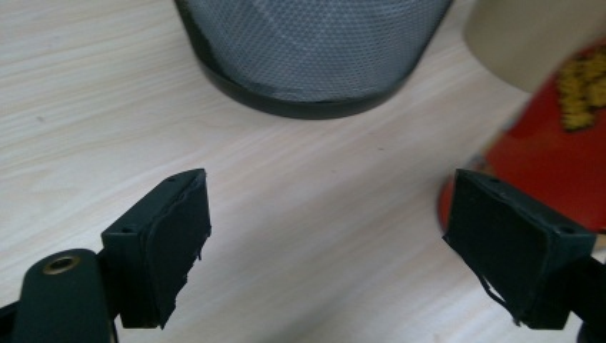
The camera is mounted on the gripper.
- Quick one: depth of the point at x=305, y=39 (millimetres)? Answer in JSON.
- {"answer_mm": 169}
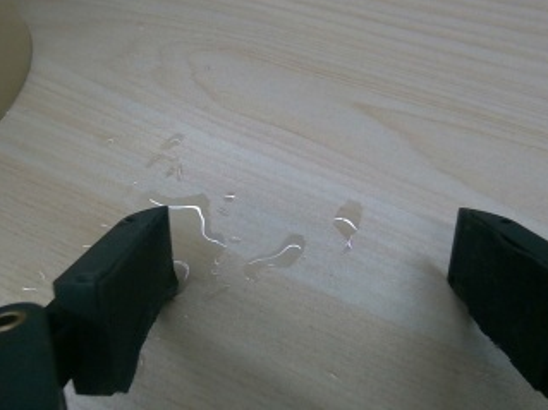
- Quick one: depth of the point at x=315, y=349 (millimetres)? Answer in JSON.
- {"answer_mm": 96}
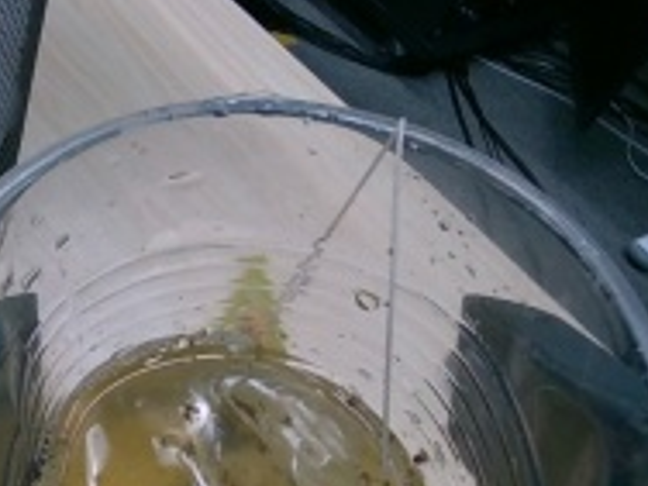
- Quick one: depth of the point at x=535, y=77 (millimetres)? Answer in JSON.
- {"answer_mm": 2062}
